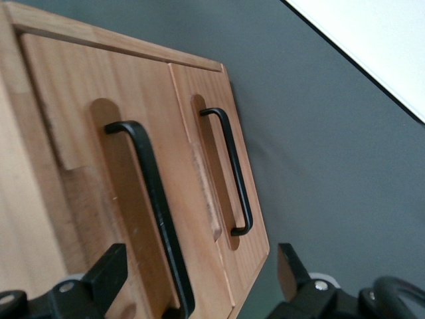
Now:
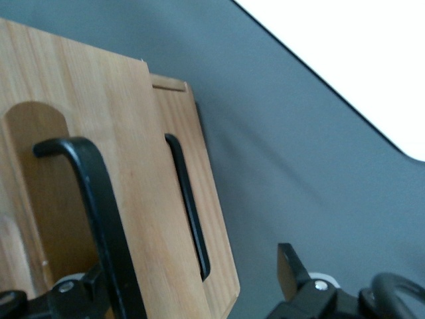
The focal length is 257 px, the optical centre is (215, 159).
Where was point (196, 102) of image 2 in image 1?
[231, 81]
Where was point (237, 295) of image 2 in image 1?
[267, 253]
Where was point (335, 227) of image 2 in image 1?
[358, 191]
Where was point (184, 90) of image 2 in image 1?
[221, 70]
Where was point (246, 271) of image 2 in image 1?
[275, 233]
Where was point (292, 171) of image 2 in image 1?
[320, 142]
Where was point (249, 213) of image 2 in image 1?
[279, 181]
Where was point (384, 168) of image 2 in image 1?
[405, 137]
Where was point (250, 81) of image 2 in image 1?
[282, 61]
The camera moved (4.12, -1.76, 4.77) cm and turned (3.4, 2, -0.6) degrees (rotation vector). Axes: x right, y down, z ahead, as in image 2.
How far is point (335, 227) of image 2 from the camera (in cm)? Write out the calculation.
Same point in image 1: (358, 191)
Lens distortion: small
Without the rotation = (358, 191) rotated by (-3.4, -2, 0.6) degrees = (347, 207)
Disparity in y = 207 - 227 = -20 px
Pixels from centre = 207 - 159 = 48 px
Depth = (focal length * move down - pixels from centre * move ahead) / disparity = (257 * (-1.76) - 48 * 4.77) / (-20) = (-452.32 - 228.96) / (-20) = -681.28 / (-20) = 34.1 cm
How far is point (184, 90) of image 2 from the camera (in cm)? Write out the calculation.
Same point in image 1: (221, 70)
Lens distortion: small
Without the rotation = (221, 70) rotated by (-3.4, -2, 0.6) degrees = (213, 87)
Disparity in x = 213 - 184 = 29 px
Pixels from centre = 213 - 215 = -2 px
Depth = (focal length * move right - pixels from centre * move ahead) / disparity = (257 * 4.12 - (-2) * 4.77) / 29 = (1058.84 - (-9.54)) / 29 = 1068.38 / 29 = 36.8 cm
